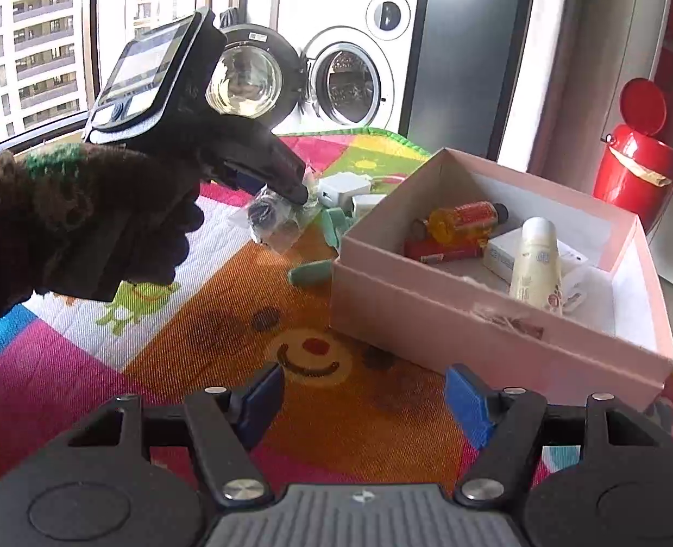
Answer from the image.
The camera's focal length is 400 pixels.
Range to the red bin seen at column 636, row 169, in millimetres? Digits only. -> 875
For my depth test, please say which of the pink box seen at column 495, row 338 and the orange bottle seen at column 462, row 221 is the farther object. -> orange bottle
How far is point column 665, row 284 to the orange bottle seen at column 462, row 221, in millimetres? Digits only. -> 1538
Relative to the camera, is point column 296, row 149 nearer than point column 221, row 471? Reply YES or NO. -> NO
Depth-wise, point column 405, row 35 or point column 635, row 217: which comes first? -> point column 635, row 217
